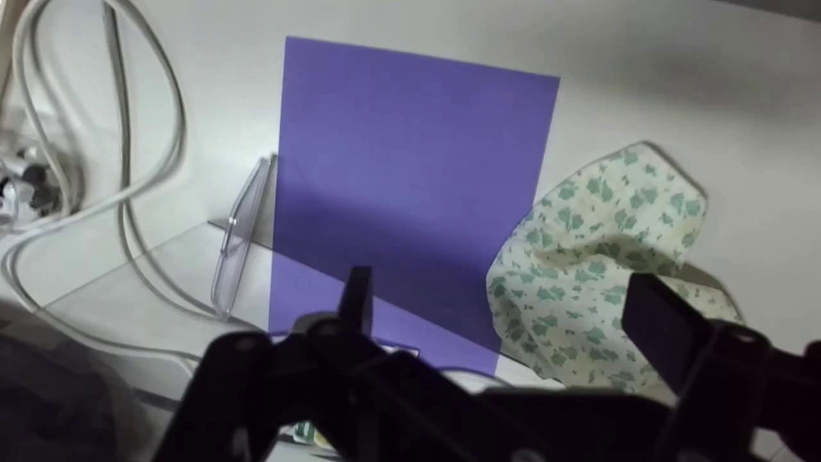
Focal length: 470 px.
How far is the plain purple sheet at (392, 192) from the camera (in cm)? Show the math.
Actual size ≈ 24.9 cm
Edges: (277, 173), (524, 214)
Size in pixels = √((524 - 277)² + (214 - 173)²) = 250 px
Distance = focal length × actual size / size in pixels = 470 × 24.9 / 250 = 46.8 cm
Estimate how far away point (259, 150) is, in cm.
47.2
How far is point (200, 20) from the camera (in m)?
0.44
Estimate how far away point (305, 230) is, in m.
0.49
